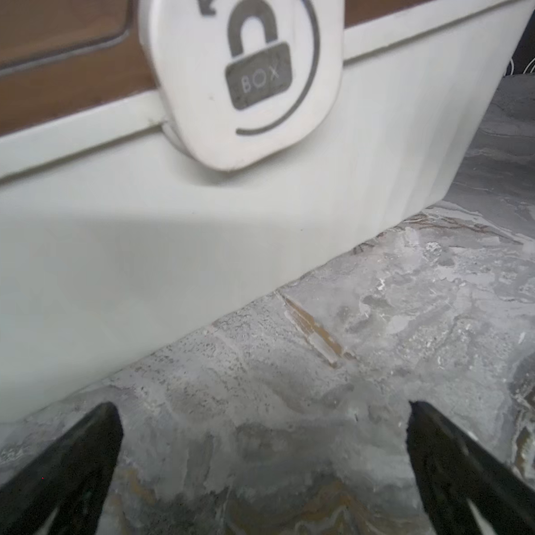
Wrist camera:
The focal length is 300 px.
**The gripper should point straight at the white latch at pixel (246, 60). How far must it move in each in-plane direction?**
0.5 cm left, then 9.4 cm up

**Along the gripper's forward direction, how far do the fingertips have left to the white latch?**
Around 2.4 cm

